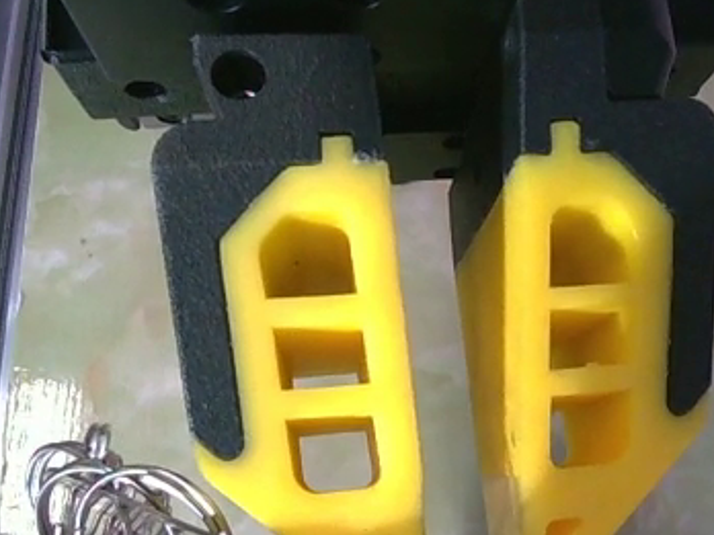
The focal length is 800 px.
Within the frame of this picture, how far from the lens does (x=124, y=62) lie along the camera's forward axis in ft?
0.362

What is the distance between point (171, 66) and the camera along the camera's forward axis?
112 millimetres

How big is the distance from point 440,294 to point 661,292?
0.181 metres

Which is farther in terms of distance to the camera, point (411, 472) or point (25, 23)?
point (25, 23)

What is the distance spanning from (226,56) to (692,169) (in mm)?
58

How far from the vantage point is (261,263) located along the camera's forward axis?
0.096 meters

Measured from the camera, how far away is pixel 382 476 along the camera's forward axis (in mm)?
97

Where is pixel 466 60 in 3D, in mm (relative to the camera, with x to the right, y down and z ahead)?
(16, -29, 112)

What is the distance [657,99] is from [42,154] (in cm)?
25.7

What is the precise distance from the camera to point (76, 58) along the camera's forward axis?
0.386ft

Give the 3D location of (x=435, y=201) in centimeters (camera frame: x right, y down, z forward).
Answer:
(3.0, -2.4, 29.8)

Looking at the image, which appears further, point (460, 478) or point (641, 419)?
point (460, 478)

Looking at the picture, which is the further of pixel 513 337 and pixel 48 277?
pixel 48 277

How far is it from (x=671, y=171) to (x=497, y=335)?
3.1 cm

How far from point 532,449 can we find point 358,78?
5.0 centimetres

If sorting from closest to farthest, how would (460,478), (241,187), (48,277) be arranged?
(241,187) < (460,478) < (48,277)

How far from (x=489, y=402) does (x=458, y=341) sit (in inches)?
6.16

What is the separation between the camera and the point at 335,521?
0.098 meters

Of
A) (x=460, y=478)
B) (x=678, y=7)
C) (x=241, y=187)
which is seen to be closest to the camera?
(x=241, y=187)

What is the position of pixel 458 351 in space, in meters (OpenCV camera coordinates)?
(0.034, 0.028, 0.266)

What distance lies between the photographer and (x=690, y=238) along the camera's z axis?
0.097 metres

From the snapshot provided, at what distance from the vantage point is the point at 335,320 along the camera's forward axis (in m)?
0.095

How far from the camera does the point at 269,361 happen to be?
0.095 metres
